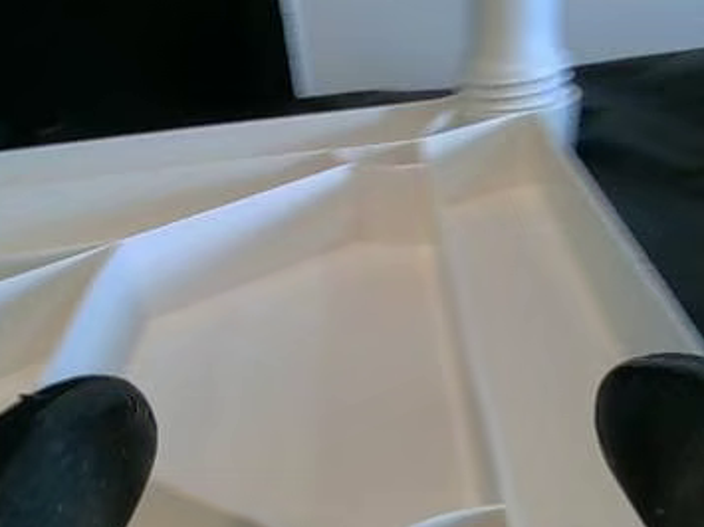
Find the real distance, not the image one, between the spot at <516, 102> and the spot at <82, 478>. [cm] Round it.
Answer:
About 28cm.
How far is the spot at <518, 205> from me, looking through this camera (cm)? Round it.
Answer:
Somewhere near 31cm.
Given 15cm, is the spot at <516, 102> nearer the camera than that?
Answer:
nope
